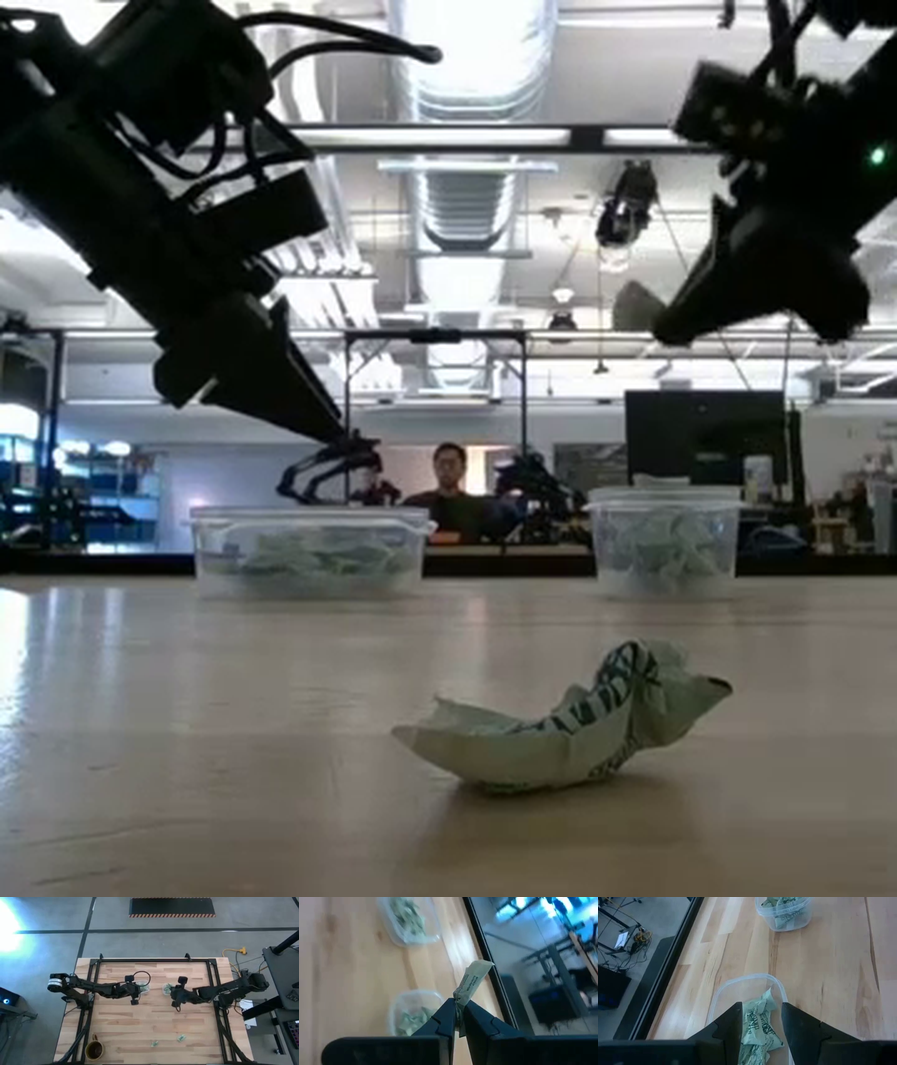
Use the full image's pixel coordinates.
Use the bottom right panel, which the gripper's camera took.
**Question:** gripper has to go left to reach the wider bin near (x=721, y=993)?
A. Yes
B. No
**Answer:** A. Yes

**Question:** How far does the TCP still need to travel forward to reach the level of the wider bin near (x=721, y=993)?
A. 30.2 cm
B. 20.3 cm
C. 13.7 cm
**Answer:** C. 13.7 cm

